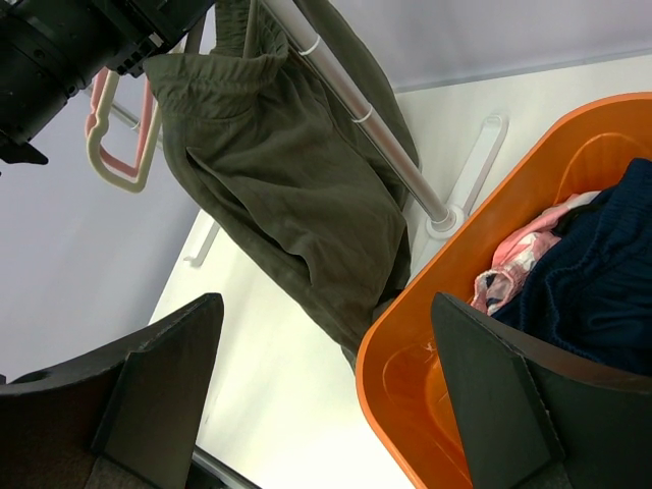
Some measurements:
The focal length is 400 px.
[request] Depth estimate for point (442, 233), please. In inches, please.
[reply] Roughly 21.7 in from the viewpoint.
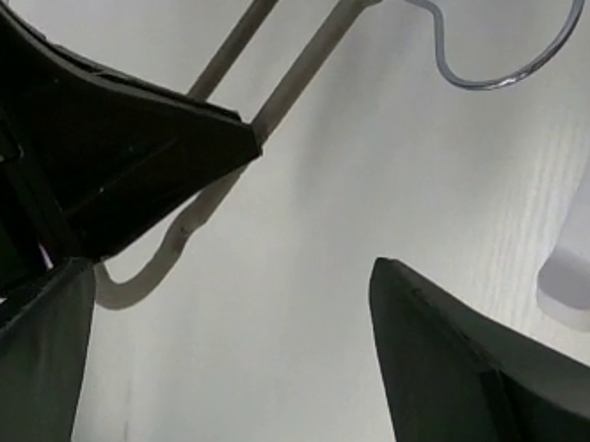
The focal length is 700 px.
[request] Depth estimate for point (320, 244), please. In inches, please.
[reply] Roughly 15.2 in from the viewpoint.
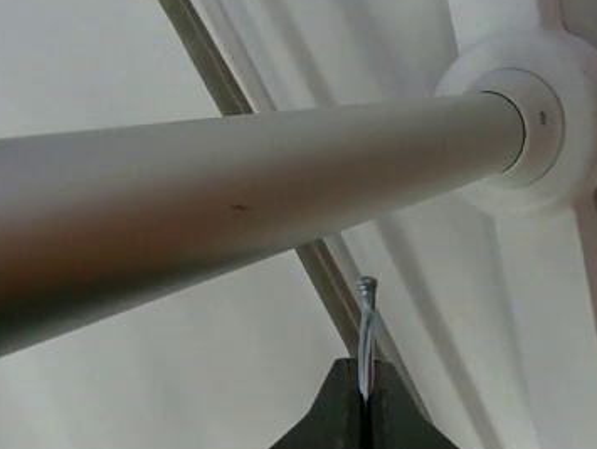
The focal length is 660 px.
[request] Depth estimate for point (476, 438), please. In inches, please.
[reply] Roughly 10.1 in from the viewpoint.
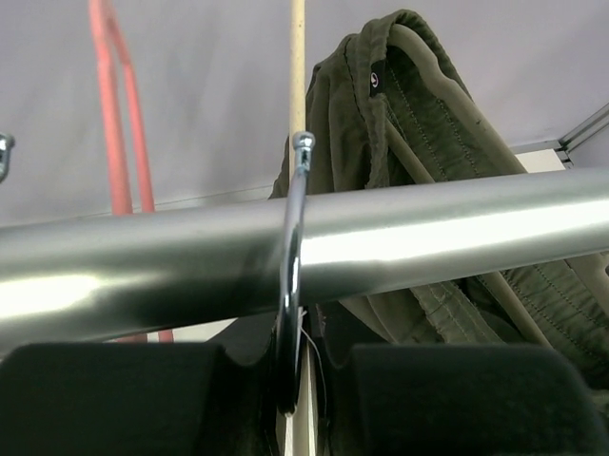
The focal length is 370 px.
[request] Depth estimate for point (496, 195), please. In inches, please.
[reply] Roughly 3.1 in from the viewpoint.
